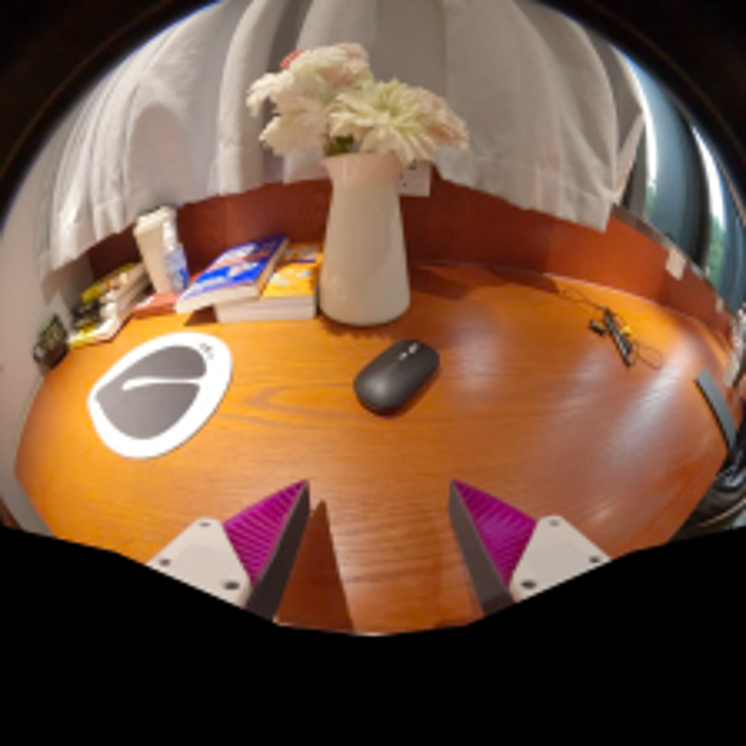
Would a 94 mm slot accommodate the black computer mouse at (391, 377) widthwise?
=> Yes.
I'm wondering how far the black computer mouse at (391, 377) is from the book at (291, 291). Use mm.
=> Approx. 199 mm.
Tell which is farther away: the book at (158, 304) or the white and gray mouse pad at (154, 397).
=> The book.
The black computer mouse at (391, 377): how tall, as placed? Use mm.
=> Approx. 28 mm.
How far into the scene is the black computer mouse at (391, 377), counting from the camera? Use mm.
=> Approx. 279 mm.
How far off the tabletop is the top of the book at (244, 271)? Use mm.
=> Approx. 63 mm.
